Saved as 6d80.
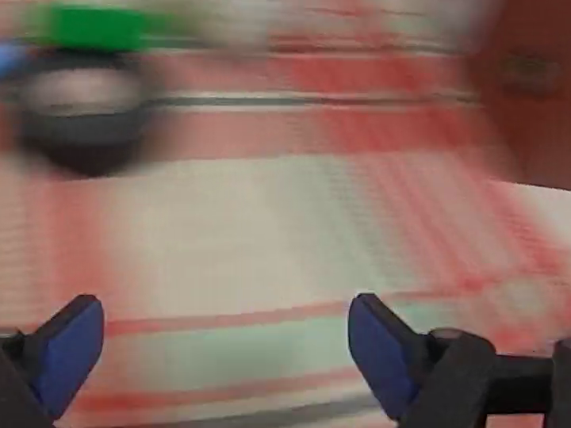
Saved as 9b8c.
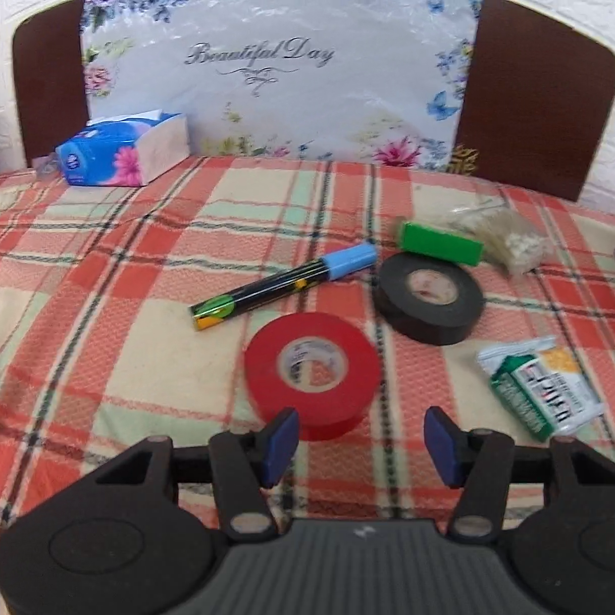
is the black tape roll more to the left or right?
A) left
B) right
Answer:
B
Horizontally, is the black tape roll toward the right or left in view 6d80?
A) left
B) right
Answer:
A
